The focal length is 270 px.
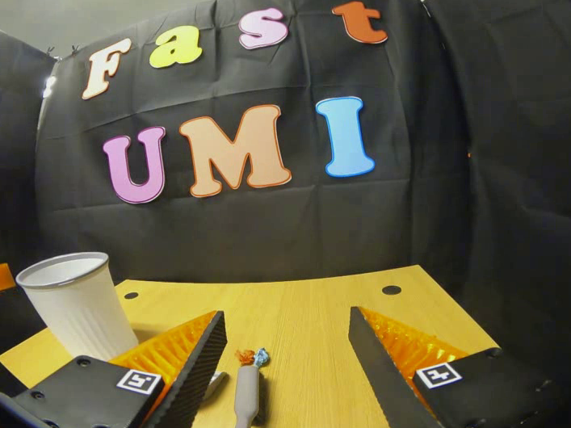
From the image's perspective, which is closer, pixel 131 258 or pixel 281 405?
pixel 281 405

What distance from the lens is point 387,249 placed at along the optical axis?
683 mm

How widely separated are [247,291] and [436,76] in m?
0.86

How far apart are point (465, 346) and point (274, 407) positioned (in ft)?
1.07

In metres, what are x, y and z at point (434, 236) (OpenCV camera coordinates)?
(0.424, 0.067, 0.669)

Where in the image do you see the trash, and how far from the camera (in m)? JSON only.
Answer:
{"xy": [263, 358], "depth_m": 0.364}

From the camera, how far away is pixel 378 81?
1.934ft

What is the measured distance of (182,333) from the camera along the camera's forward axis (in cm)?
10.5

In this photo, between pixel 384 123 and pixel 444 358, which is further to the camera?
pixel 384 123

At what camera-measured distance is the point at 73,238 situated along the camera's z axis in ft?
2.40

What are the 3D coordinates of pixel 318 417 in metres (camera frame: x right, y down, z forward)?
(0.046, 0.296, 0.244)

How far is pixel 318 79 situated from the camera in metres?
0.60

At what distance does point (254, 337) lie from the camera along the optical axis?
446mm

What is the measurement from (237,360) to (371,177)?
554 millimetres

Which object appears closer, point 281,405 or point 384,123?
point 281,405

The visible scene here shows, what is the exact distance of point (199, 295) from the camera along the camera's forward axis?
65.0 cm

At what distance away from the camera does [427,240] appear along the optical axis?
67.3cm

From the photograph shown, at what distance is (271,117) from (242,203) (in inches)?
10.14
